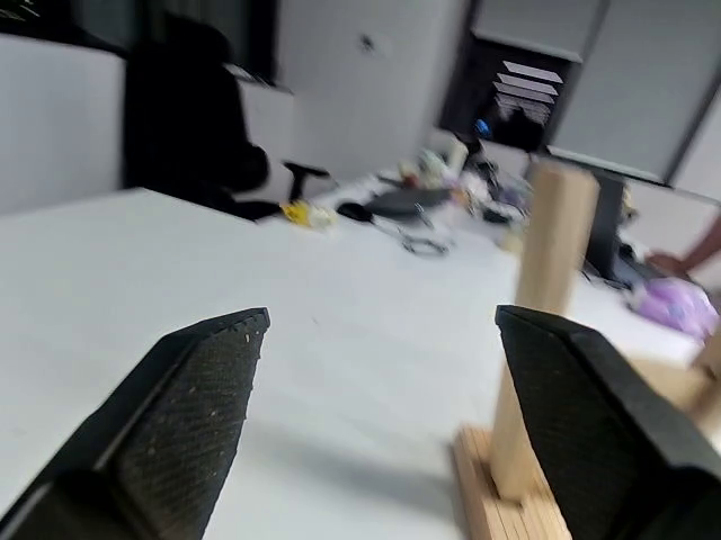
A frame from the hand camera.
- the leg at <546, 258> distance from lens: 19.1 cm
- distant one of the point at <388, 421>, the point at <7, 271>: the point at <7, 271>
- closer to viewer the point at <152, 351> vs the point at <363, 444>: the point at <152, 351>
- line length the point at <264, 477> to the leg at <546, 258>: 23.1 cm
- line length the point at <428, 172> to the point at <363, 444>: 98.0 cm
